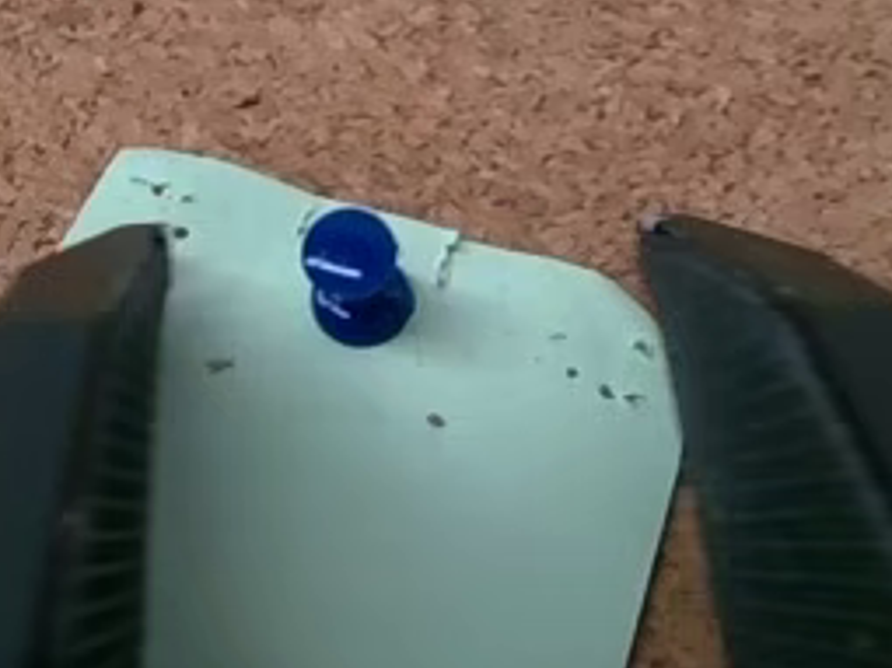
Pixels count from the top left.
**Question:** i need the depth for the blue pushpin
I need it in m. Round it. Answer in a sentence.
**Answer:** The depth is 0.11 meters.

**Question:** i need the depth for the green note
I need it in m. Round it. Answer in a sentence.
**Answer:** The depth is 0.09 meters.

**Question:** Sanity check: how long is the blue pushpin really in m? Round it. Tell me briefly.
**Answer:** Best guess, 0.01 meters.

